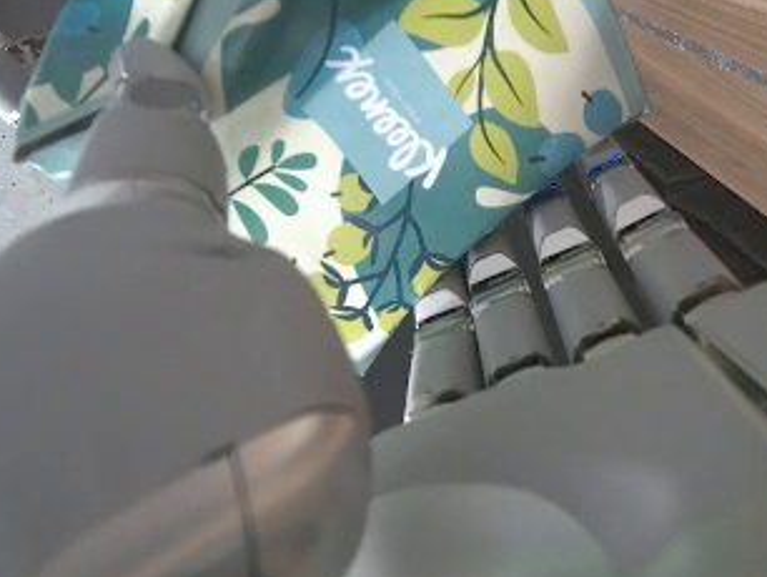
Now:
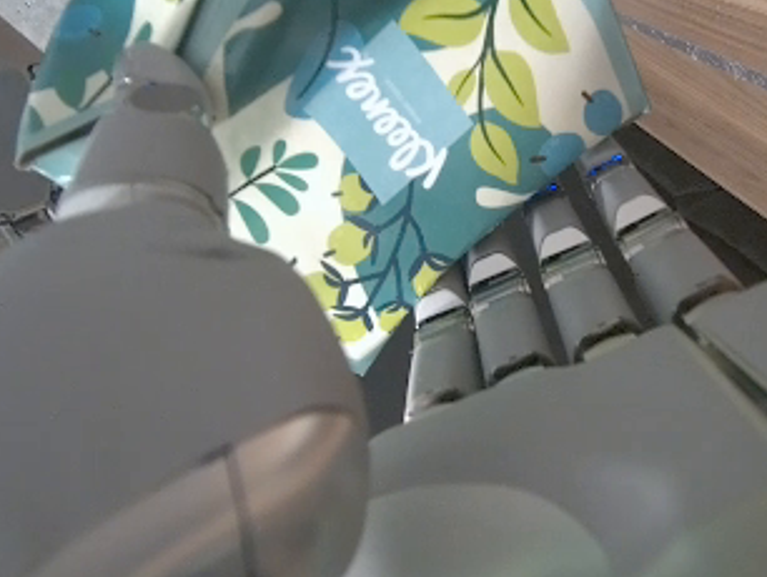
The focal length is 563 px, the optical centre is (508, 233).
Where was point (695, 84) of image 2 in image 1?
[683, 73]
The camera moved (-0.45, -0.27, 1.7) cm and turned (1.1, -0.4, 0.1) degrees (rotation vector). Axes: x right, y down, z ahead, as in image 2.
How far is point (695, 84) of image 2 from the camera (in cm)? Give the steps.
Match in image 1: (683, 73)
Lens distortion: small, but non-square pixels can throw off triangulation
Depth: about 58.8 cm
